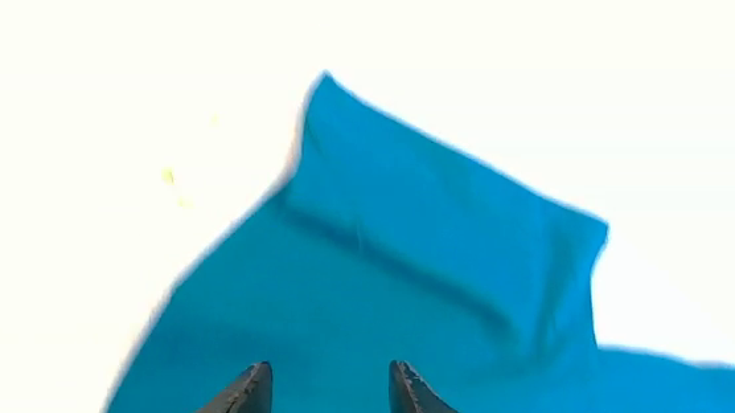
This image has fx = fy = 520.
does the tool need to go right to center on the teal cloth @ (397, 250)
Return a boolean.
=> true
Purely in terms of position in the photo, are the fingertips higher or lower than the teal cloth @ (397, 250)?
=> lower
